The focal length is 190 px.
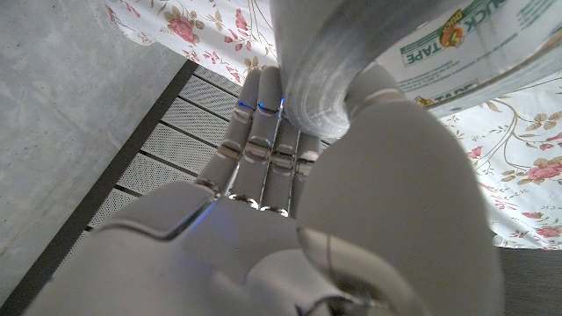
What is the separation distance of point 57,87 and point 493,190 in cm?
134.9

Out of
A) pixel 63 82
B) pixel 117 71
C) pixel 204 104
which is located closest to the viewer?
pixel 63 82

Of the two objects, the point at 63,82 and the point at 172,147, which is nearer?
the point at 63,82

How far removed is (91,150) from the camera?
33.88 inches

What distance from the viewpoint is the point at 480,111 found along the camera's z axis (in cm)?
38.8

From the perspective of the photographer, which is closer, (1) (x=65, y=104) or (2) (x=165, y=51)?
(1) (x=65, y=104)

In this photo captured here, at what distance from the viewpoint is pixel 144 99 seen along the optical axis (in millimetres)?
1080

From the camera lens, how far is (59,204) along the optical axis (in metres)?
0.807

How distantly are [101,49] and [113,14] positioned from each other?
27.6cm

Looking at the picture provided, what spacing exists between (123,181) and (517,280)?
8.325 ft

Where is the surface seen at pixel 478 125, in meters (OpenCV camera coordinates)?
(0.409, -0.076, 0.413)

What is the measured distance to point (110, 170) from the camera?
0.997 meters

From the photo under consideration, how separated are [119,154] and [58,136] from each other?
350 millimetres

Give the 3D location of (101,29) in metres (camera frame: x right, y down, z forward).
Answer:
(-0.652, -0.445, 0.694)

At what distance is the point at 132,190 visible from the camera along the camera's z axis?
3.290 ft

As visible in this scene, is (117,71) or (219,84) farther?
(219,84)

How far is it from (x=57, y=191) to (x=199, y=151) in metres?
0.586

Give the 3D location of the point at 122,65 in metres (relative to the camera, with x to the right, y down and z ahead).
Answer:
(-0.701, -0.398, 0.843)

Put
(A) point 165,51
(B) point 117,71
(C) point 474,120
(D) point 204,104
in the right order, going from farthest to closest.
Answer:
(D) point 204,104 > (A) point 165,51 > (B) point 117,71 > (C) point 474,120

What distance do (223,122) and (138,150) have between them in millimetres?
490

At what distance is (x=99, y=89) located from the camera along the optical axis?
0.783 m

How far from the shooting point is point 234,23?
0.423m

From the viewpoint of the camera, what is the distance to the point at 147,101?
110.7 cm
